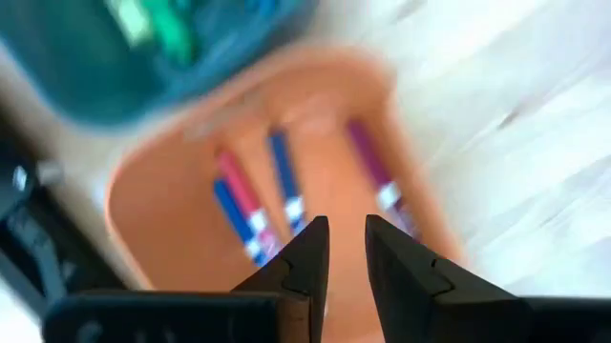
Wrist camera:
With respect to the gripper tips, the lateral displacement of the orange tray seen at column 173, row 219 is 0.092 metres left.
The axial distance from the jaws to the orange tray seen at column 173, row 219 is 0.069 metres.
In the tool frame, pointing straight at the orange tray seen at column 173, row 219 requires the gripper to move down.
